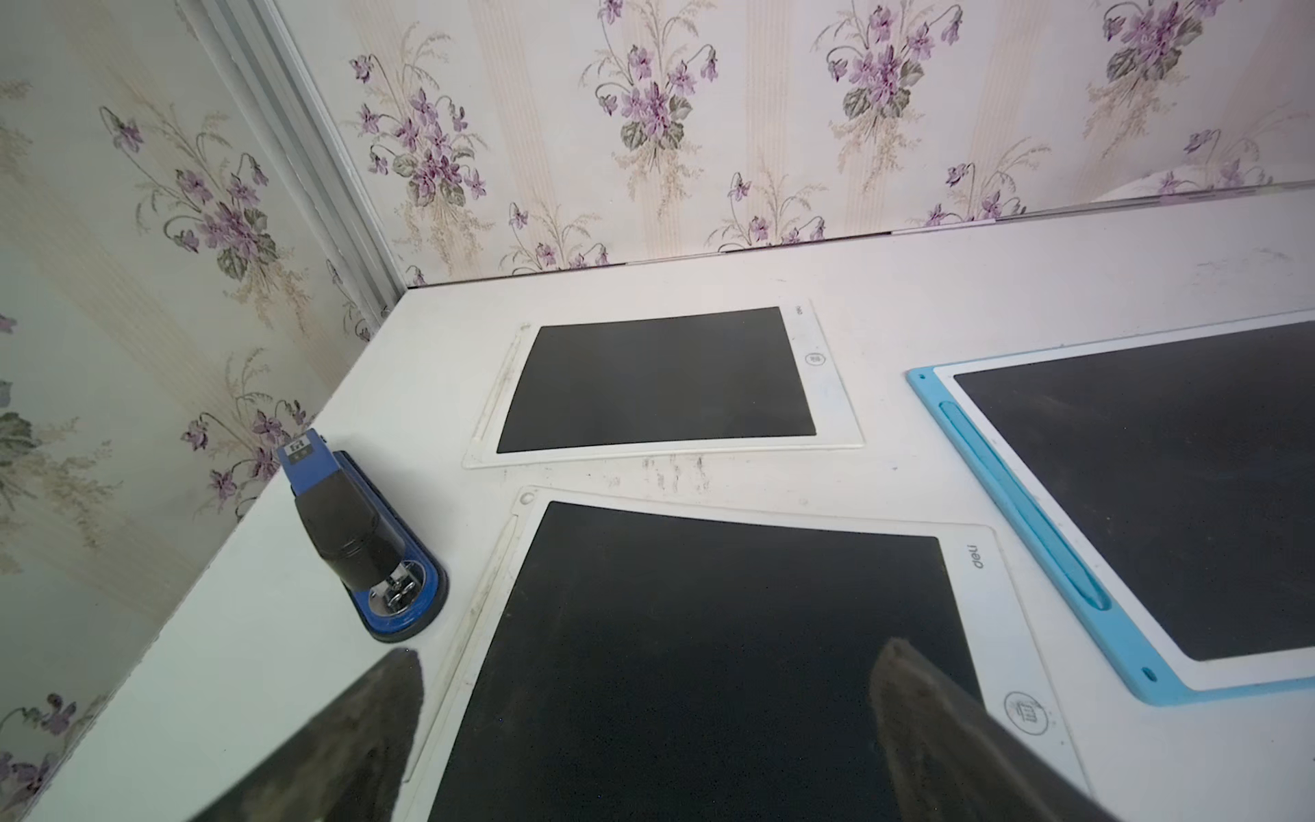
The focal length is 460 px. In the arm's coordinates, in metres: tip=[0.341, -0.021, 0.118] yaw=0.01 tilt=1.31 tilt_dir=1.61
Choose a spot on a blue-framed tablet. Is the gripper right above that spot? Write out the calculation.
Blue-framed tablet: pixel (1139, 446)
Spot straight below the gripper: (689, 792)
Gap right in the image ≈ 0.246 m
Gap up in the image ≈ 0.129 m
Image right, in the arm's axes = (cos(yaw), sin(yaw)) = (cos(0.01), sin(0.01)) = (1.000, 0.010)
Image up, in the arm's axes = (-sin(yaw), cos(yaw)) = (-0.010, 1.000)
Move = gap right × image right + gap up × image up = 0.246 × (1.000, 0.010) + 0.129 × (-0.010, 1.000) = (0.245, 0.131) m
New position = tip + move = (0.341, -0.021) + (0.245, 0.131) = (0.586, 0.110) m
Length of the move = √(0.245² + 0.131²) = 0.278 m
Lined up (within 0.02 m)? 0.278 ≥ 0.02, so no
